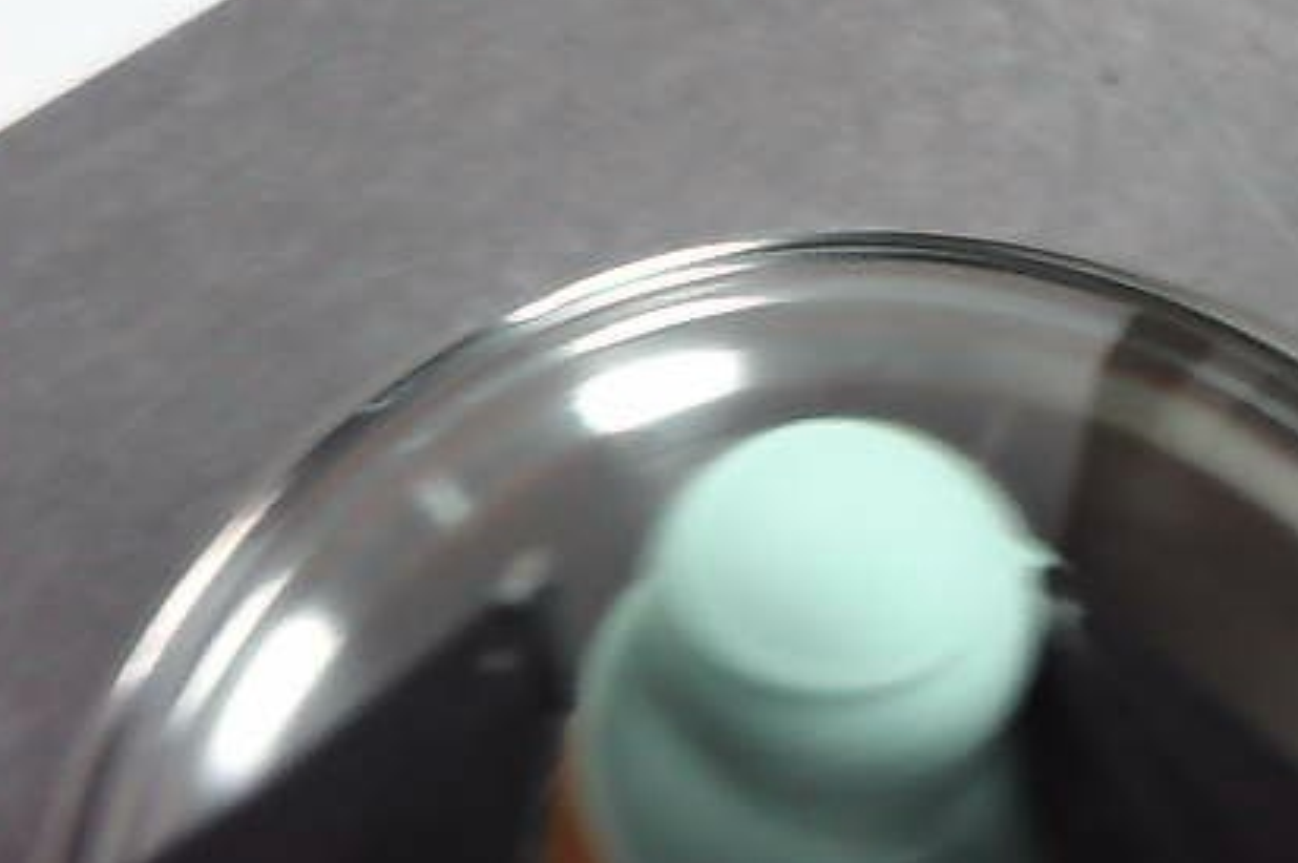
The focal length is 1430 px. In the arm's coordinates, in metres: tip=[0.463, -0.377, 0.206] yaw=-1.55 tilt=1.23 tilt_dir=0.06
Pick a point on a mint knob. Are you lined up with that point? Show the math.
Mint knob: at (833, 622)
Where the gripper would land, going straight down: (788, 567)
Offset right in the picture ≈ 0.007 m
Offset up in the picture ≈ -0.022 m
Picture right, in the arm's axes = (cos(yaw), sin(yaw)) = (cos(-1.55), sin(-1.55)) = (0.021, -1.000)
Picture up, in the arm's axes = (-sin(yaw), cos(yaw)) = (1.000, 0.021)
Move = offset right * picture right + offset up * picture up = 0.007 * (0.021, -1.000) + (-0.022) * (1.000, 0.021) = (-0.022, -0.007) m
New position = tip + move = (0.463, -0.377) + (-0.022, -0.007) = (0.441, -0.384) m
Distance to move = sqrt((-0.022)^2 + (-0.007)^2) = 0.023 m
Lined up (within 0.02 m)? 0.023 >= 0.02, so no
